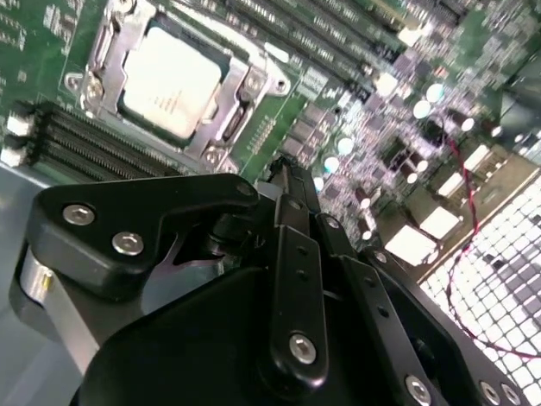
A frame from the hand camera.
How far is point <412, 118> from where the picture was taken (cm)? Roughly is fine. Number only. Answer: 18
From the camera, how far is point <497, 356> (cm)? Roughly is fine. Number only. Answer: 28
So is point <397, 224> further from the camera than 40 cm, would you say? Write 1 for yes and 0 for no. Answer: 0
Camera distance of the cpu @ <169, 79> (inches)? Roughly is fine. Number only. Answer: 7
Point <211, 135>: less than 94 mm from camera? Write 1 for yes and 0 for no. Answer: 0
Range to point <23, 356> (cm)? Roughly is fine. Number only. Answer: 13
